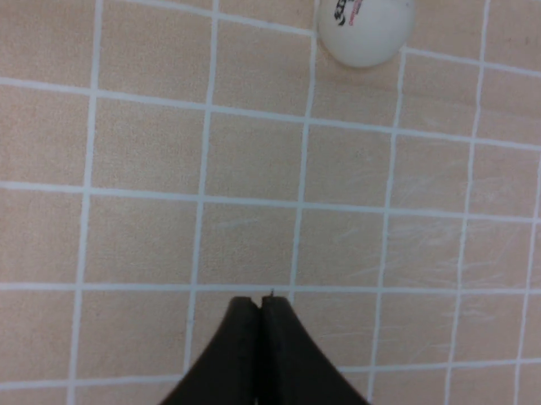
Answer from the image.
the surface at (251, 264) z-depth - 226 mm
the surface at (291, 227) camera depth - 233 mm
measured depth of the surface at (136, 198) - 206 mm
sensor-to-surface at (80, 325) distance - 202 mm
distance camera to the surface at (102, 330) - 205 mm
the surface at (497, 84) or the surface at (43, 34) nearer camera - the surface at (43, 34)
